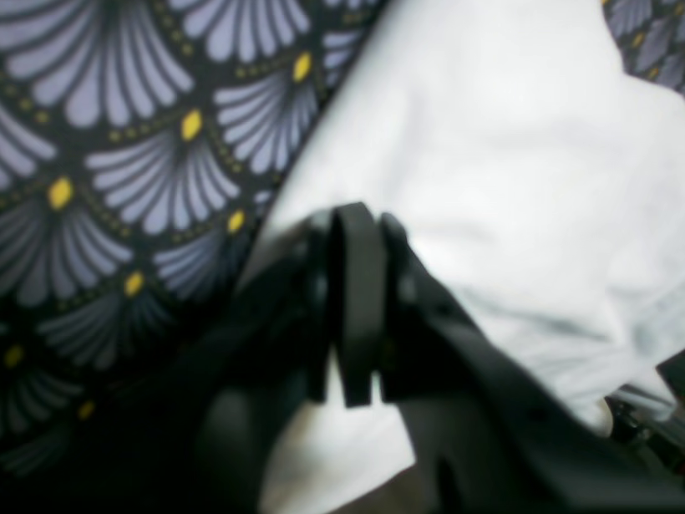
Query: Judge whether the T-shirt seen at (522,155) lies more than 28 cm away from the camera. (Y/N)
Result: N
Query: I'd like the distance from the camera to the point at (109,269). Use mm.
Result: About 100 mm
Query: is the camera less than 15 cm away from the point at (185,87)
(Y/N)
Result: Y
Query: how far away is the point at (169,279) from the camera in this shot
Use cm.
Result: About 11.1 cm
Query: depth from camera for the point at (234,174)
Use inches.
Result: About 4.2 in
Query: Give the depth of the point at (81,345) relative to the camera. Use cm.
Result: About 10.5 cm
